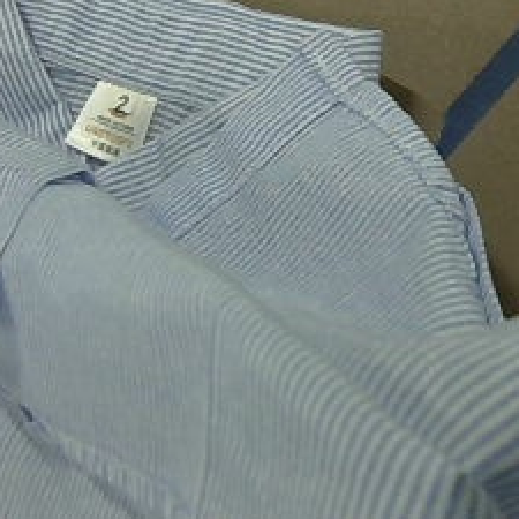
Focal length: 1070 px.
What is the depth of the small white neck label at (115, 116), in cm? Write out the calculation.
Physical size ≈ 2.5 cm
Endpoints: (95, 158), (130, 87)
Size in the image = √((130 − 95)² + (158 − 87)²) = 79 px
Depth = focal length × physical size / size in the image = 1070 × 2.5 / 79 = 33.9 cm
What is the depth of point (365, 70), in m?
0.311
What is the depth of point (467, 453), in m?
0.195
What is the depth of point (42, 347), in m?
0.287
